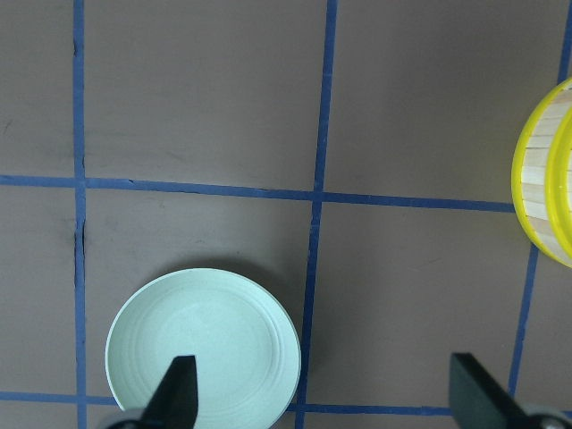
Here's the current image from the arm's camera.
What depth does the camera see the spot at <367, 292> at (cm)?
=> 44.9 cm
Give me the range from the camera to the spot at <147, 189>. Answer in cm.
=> 42.2 cm
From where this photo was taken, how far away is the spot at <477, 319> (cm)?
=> 45.9 cm
